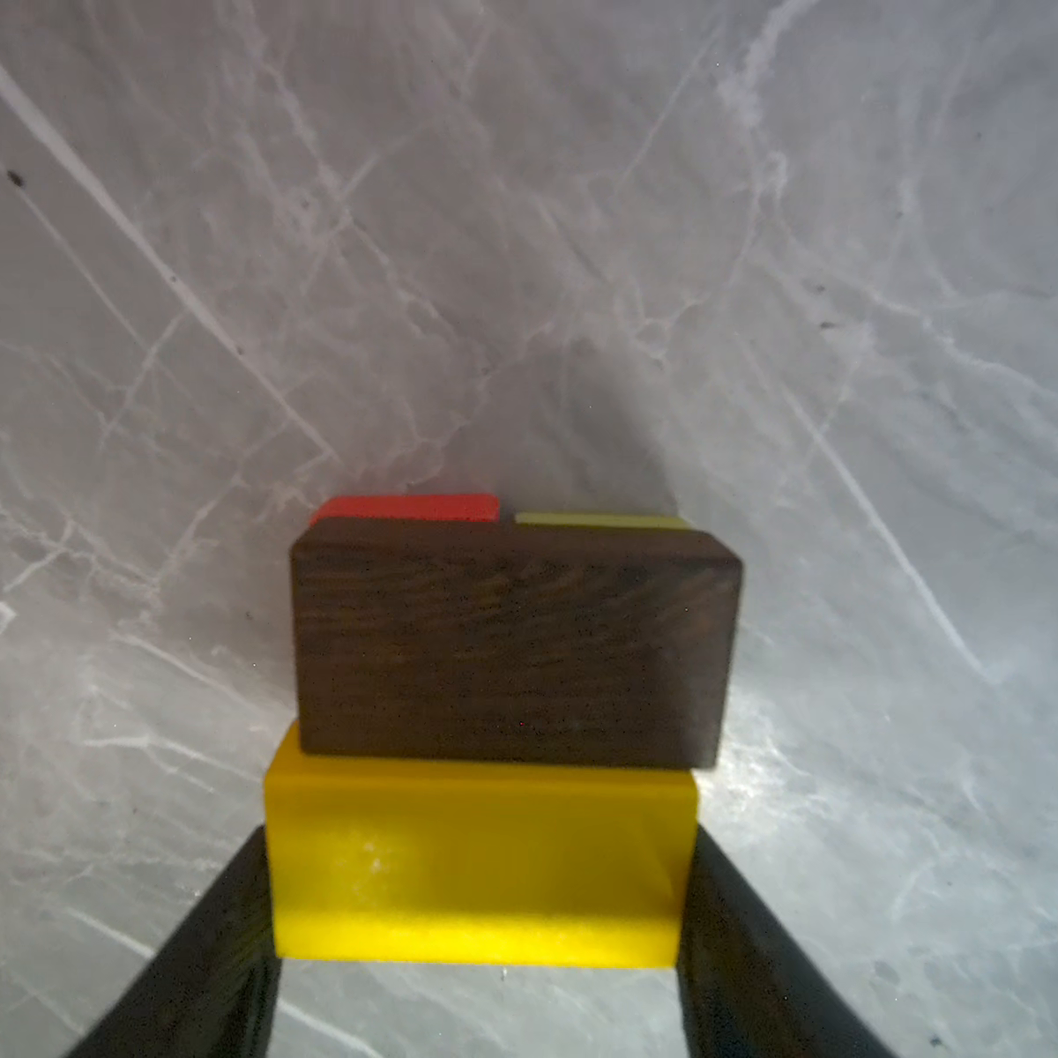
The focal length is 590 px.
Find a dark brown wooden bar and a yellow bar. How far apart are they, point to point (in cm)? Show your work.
Dark brown wooden bar: at (485, 641), depth: about 7.9 cm
Yellow bar: at (432, 861), depth: about 8.2 cm
Offset across the image: about 3.0 cm
Depth offset = 8.2 - 7.9 = 0.3 cm
Total distance = sqrt(offset across the image^2 + depth offset^2) = sqrt(3.0^2 + 0.3^2) = 3.0 cm
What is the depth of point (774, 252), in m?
0.10
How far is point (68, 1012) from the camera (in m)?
0.14
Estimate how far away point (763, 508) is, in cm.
10.5
